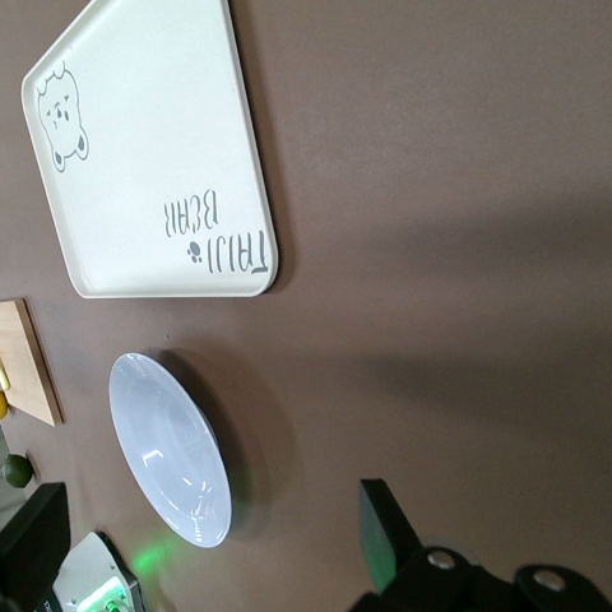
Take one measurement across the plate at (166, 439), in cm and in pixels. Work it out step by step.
Actual size ≈ 21.3 cm
Edges: (124, 355), (218, 543)
Apparent size = √((218 − 124)² + (543 − 355)²) = 210 px
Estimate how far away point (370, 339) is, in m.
0.32
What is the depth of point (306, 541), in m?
0.43
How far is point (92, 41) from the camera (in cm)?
45.6
